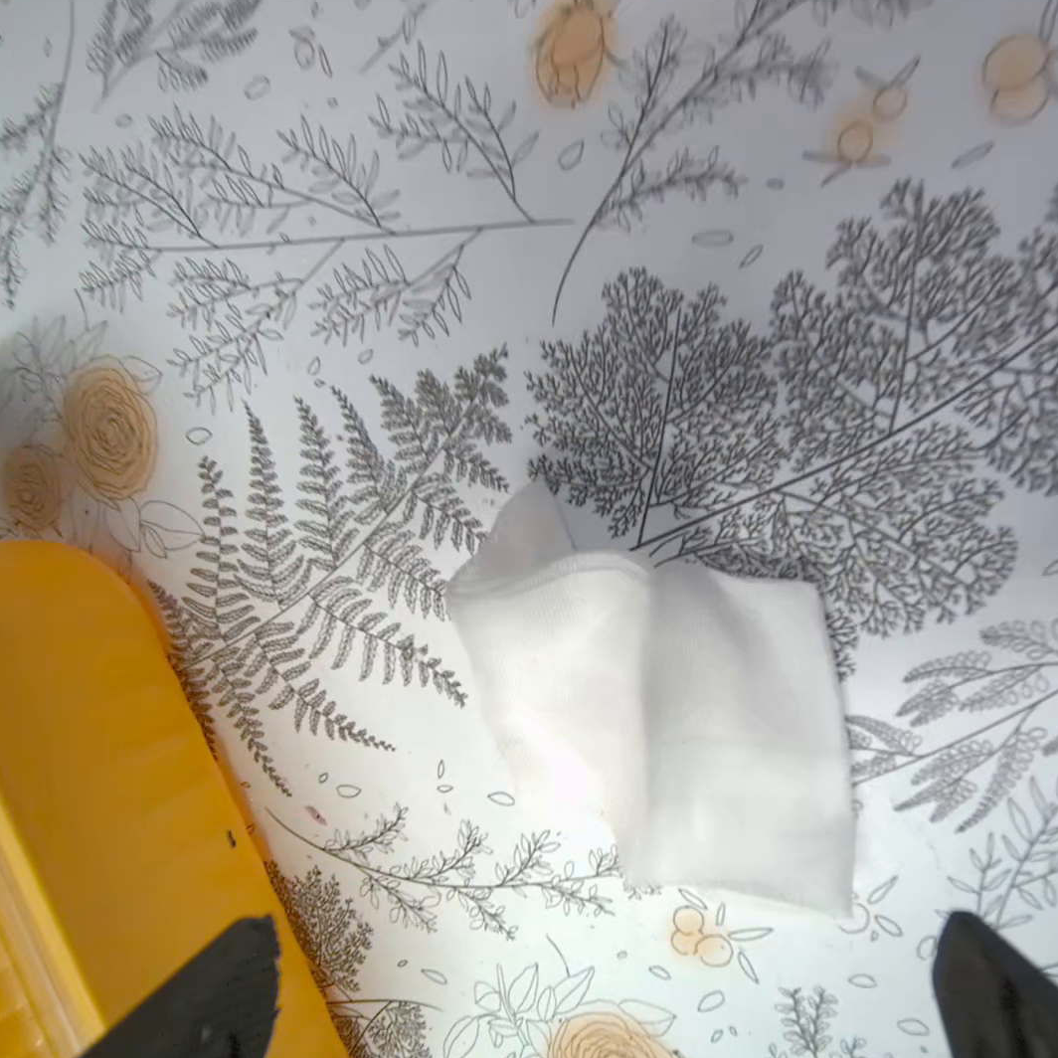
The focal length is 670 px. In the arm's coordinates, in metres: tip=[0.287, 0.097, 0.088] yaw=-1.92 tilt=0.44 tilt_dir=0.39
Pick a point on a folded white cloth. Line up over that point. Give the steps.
Folded white cloth: at (654, 724)
Where the gripper would land: (691, 745)
Error right in the image ≈ -0.010 m
Error up in the image ≈ 0.004 m
Image right, in the arm's axes = (cos(yaw), sin(yaw)) = (cos(-1.92), sin(-1.92)) = (-0.342, -0.940)
Image up, in the arm's axes = (-sin(yaw), cos(yaw)) = (0.940, -0.342)
Move = error right · image right + error up · image up = -0.010 · (-0.342, -0.940) + 0.004 · (0.940, -0.342) = (0.007, 0.008) m
New position = tip + move = (0.287, 0.097) + (0.007, 0.008) = (0.294, 0.105) m
Distance to move = √(0.007² + 0.008²) = 0.011 m
Lined up to begin with (within 0.02 m)? 0.011 < 0.02, so yes
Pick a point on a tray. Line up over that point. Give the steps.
Tray: at (68, 694)
Where the gripper would land: (691, 745)
Error right in the image ≈ -0.154 m
Error up in the image ≈ 0.009 m
Image right, in the arm's axes = (cos(yaw), sin(yaw)) = (cos(-1.92), sin(-1.92)) = (-0.342, -0.940)
Image up, in the arm's axes = (-sin(yaw), cos(yaw)) = (0.940, -0.342)
Move = error right · image right + error up · image up = -0.154 · (-0.342, -0.940) + 0.009 · (0.940, -0.342) = (0.061, 0.142) m
New position = tip + move = (0.287, 0.097) + (0.061, 0.142) = (0.348, 0.239) m
Distance to move = √(0.061² + 0.142²) = 0.155 m
Lined up to begin with (within 0.02 m)? 0.155 ≥ 0.02, so no
